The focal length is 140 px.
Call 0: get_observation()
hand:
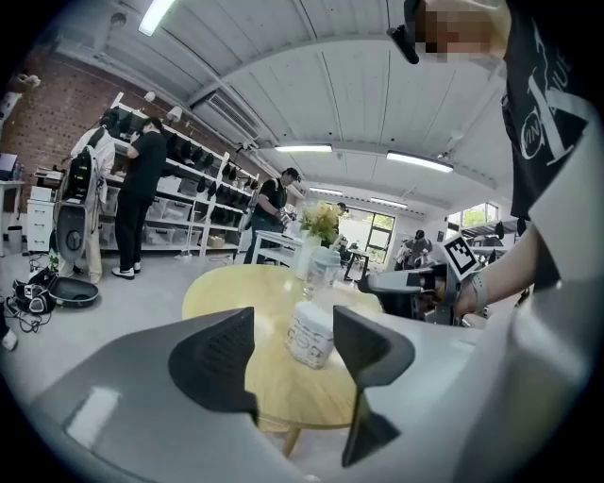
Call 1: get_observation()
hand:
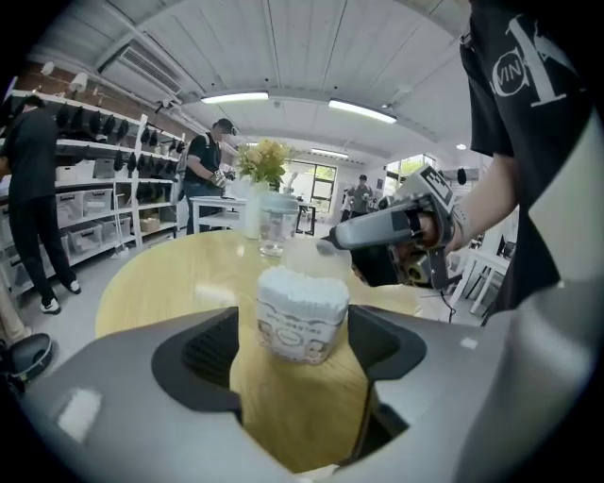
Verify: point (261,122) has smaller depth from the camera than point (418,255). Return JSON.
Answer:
{"value": false}
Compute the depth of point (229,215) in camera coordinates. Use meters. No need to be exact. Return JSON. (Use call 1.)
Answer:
{"value_m": 1.7}
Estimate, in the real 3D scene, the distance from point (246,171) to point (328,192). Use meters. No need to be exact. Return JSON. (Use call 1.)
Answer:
{"value_m": 5.9}
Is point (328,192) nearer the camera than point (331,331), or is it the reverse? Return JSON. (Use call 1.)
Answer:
{"value": "point (331,331)"}
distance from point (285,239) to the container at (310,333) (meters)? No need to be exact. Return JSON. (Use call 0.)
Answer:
{"value_m": 1.4}
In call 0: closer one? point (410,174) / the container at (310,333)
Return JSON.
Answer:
{"value": "container at (310,333)"}
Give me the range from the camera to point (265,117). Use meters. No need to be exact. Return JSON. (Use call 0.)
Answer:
{"value_m": 2.3}
